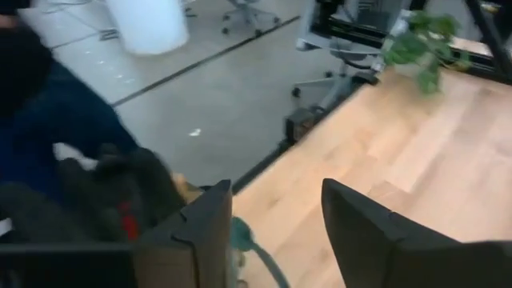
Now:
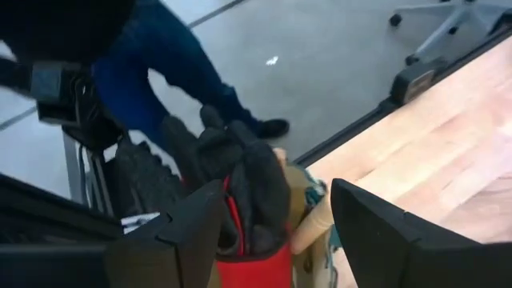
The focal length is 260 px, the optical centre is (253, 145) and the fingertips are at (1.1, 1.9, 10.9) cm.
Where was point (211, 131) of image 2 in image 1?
[108, 156]
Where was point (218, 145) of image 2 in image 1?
[112, 172]
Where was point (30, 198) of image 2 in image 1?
out of view
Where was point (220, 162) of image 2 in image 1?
[116, 189]
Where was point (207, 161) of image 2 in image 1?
[104, 189]
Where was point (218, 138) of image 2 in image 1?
[112, 161]
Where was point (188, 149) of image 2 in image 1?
[84, 182]
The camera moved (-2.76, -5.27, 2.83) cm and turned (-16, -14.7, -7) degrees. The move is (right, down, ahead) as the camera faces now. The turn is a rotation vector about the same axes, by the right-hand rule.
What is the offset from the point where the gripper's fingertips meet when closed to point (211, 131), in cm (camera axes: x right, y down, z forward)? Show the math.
In image 1: (108, 156)
Lens distortion: small
Corrected for the turn = (108, 156) rotated by (16, 14.7, 7) degrees = (187, 72)
Parallax in y = 72 − 131 = -59 px
Pixels from centre = 72 − 145 = -73 px
Depth = (focal length × move down − pixels from centre × move ahead) / parallax = (260 × (-5.27) − (-73) × 2.83) / (-59) = (-1370.2 − (-206.59)) / (-59) = -1163.61 / (-59) = 19.7 cm
Right of the camera = (x − centre x) × depth / focal length = (211 − 253) × 19.7 / 260 = -3.2 cm
Down from the camera = (y − centre y) × depth / focal length = (131 − 145) × 19.7 / 260 = -1.1 cm
Offset = (right, down, depth) − fingertips = (-3.2, -1.1, 19.7) − (1.1, 1.9, 10.9) = (-4.3, -3.0, 8.8) cm
Between the fingers? no
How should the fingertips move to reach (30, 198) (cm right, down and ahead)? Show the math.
In image 1: out of view, so can't triangulate
Estimated depth ≈ 17.0 cm
Right of the camera ≈ -14.8 cm
Down from the camera ≈ 3.5 cm
Offset = (right, down, depth) − fingertips = (-14.8, 3.5, 17.0) − (1.1, 1.9, 10.9) = (-15.9, 1.6, 6.1) cm
Between the fingers? no
